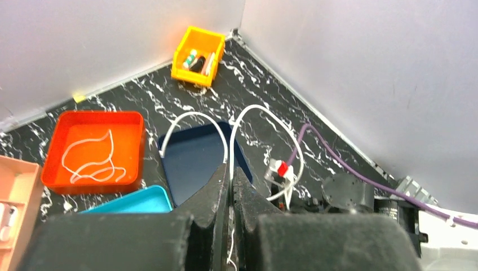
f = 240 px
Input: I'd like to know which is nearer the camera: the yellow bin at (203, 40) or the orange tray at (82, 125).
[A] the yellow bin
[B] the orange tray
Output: B
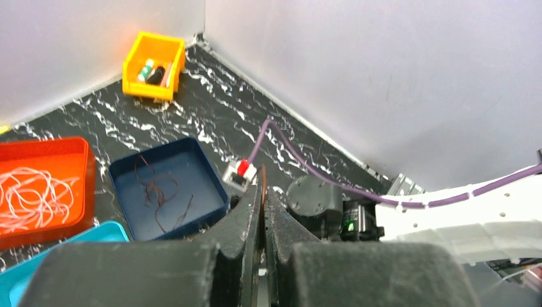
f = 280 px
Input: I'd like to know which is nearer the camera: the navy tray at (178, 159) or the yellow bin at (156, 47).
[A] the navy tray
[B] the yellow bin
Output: A
